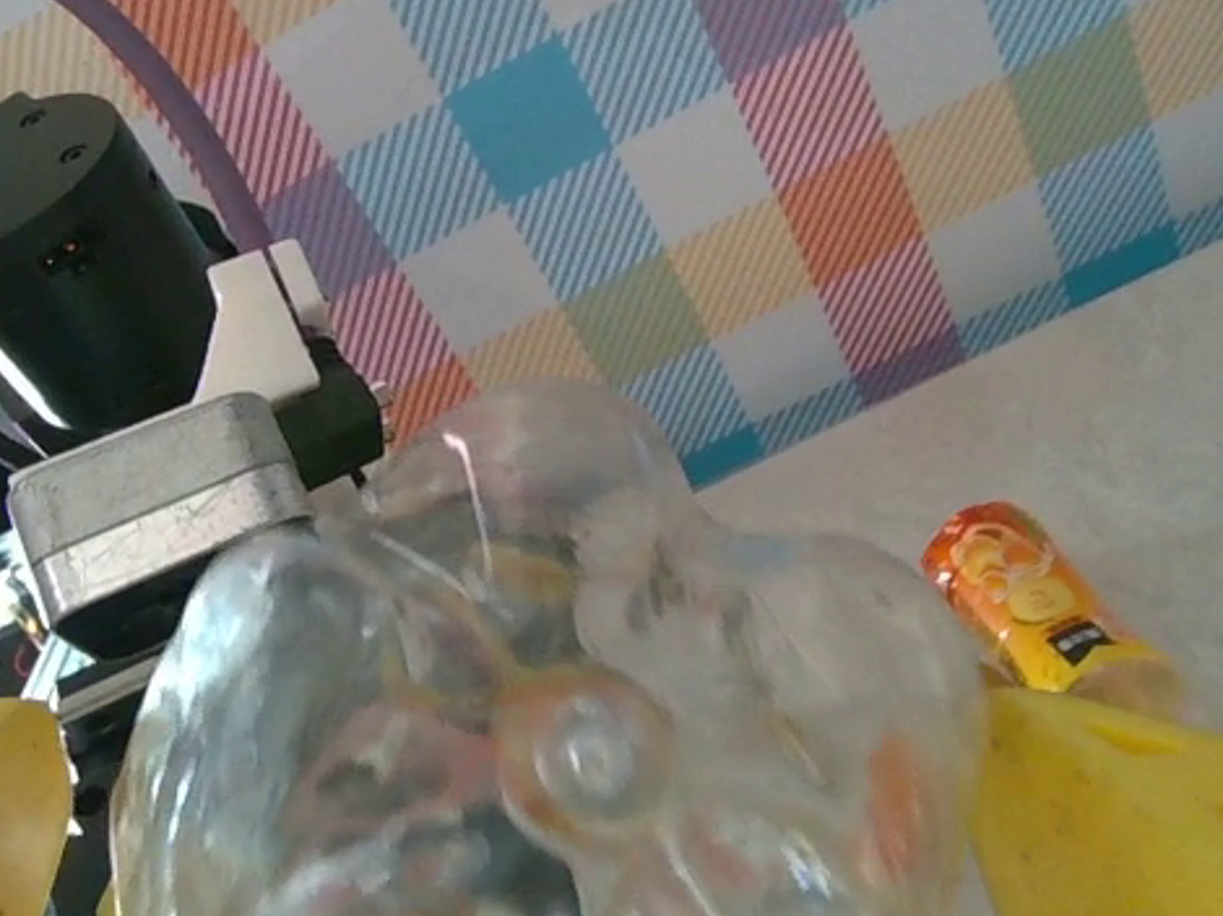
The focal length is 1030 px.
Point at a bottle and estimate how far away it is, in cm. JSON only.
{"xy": [995, 565], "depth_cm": 51.1}
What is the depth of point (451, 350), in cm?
77.4
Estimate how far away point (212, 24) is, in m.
0.654
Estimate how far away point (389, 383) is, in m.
0.784
